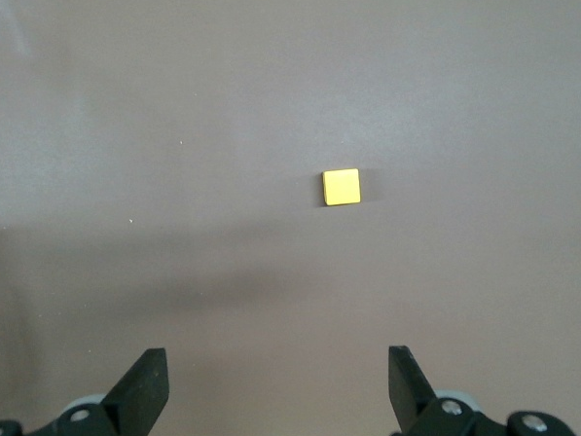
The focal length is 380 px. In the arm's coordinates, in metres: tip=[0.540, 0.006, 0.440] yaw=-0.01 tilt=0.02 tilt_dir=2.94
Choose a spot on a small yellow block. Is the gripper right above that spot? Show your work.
Small yellow block: at (341, 183)
Spot straight below the gripper: (299, 222)
Offset right in the image ≈ 0.066 m
Offset up in the image ≈ 0.063 m
Image right, in the arm's axes = (cos(yaw), sin(yaw)) = (cos(-0.01), sin(-0.01)) = (1.000, -0.010)
Image up, in the arm's axes = (-sin(yaw), cos(yaw)) = (0.010, 1.000)
Move = offset right × image right + offset up × image up = 0.066 × (1.000, -0.010) + 0.063 × (0.010, 1.000) = (0.067, 0.062) m
Target = tip + move = (0.540, 0.006) + (0.067, 0.062) = (0.607, 0.068) m
Distance to move = √(0.067² + 0.062²) = 0.091 m
Lined up (within 0.02 m)? 0.091 ≥ 0.02, so no
